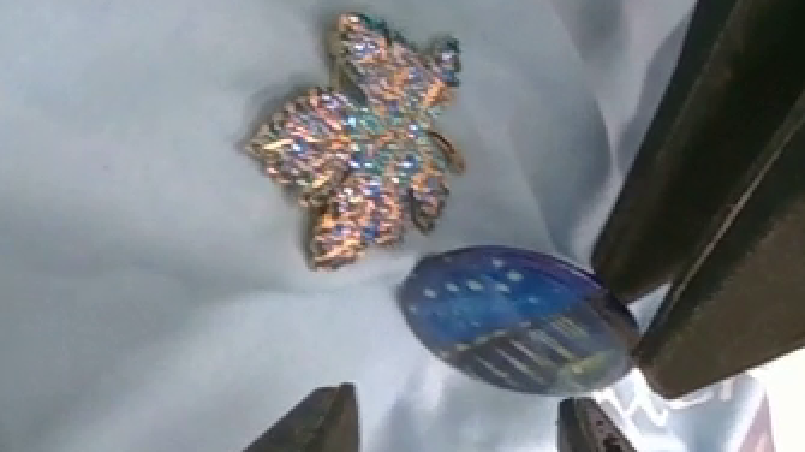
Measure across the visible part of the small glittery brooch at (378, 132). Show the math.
Actual size ≈ 4.0 cm
Edge pixels: (310, 226), (446, 40)
Size in the image = √((446 - 310)² + (226 - 40)²) = 230 px
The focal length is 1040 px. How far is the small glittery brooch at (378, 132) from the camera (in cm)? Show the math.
Distance = focal length · actual size / size in the image = 1040 · 4.0 / 230 = 18.1 cm
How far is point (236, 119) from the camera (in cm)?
15.7
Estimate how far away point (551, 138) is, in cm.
20.0
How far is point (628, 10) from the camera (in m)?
0.21
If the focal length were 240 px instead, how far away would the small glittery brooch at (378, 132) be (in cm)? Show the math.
Distance = focal length · actual size / size in the image = 240 · 4.0 / 230 = 4.2 cm
